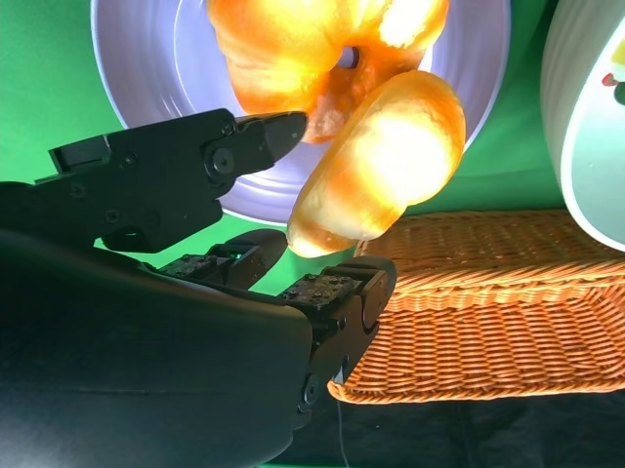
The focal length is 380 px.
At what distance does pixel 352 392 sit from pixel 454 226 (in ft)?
0.60

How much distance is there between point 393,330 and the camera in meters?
0.37

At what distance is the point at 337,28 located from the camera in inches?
5.96

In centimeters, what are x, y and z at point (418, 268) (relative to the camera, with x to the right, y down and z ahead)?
(6.2, 2.2, 23.5)

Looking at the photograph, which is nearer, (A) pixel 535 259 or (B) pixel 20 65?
(B) pixel 20 65

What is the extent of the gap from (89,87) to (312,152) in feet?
0.42

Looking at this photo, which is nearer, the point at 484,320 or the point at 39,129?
the point at 39,129

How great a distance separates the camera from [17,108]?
211mm

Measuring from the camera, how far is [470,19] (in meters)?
0.18

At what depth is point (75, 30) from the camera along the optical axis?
0.605 ft

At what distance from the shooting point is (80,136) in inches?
8.89

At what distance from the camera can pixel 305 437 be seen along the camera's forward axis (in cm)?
73.0

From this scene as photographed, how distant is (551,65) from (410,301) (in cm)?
24.5

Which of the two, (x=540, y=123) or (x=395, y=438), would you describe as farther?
(x=395, y=438)

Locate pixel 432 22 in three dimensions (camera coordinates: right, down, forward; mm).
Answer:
(50, -92, 164)

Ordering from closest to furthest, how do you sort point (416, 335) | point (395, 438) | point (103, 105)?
point (103, 105) → point (416, 335) → point (395, 438)

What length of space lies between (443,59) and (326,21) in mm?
77

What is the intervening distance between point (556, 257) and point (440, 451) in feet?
2.07

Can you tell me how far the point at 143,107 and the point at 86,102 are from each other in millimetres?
31

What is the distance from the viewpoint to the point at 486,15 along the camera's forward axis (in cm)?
17.2

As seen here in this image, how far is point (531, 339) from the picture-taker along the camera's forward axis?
354 millimetres

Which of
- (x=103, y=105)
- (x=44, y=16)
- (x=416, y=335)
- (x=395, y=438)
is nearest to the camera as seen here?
(x=44, y=16)

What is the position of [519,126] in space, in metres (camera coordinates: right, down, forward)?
(0.123, -0.066, 0.230)
